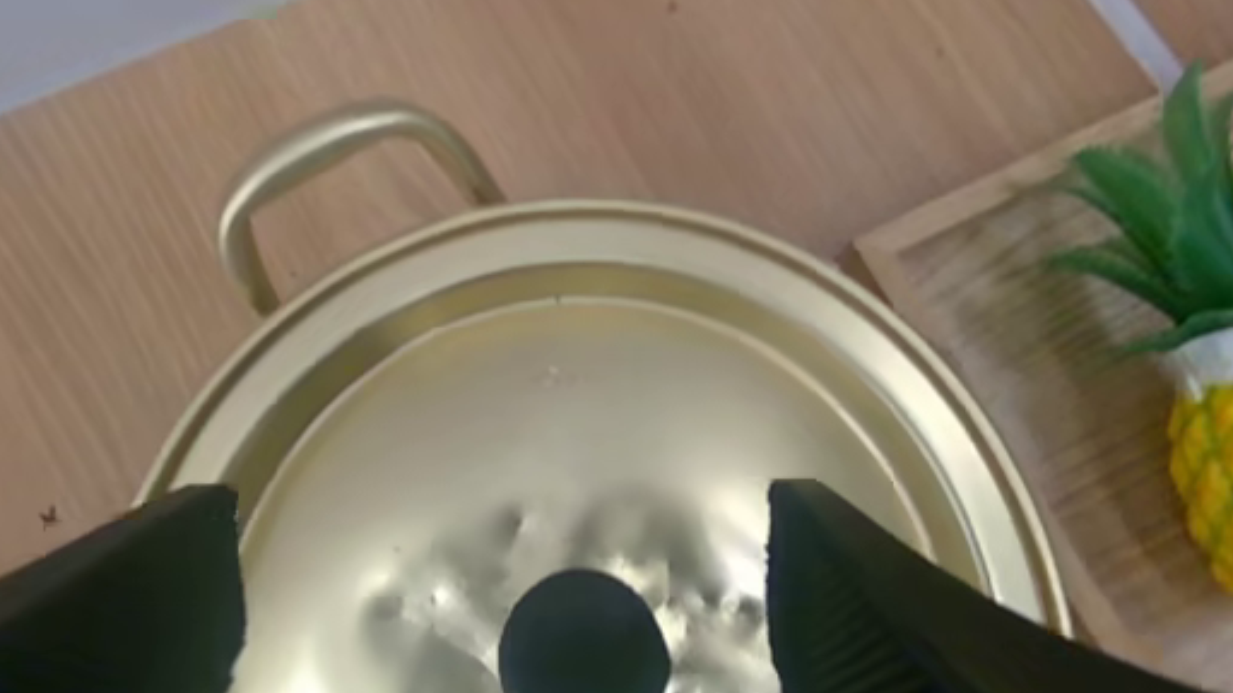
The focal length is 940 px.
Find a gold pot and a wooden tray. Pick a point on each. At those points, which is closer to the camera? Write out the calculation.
Gold pot: pixel (528, 391), depth ≈ 18.1 cm
Wooden tray: pixel (1027, 330), depth ≈ 25.2 cm
Comparison: 18.1 < 25.2
Closer: gold pot
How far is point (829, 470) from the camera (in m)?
0.177
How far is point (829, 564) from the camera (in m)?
0.094
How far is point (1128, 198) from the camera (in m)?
0.212
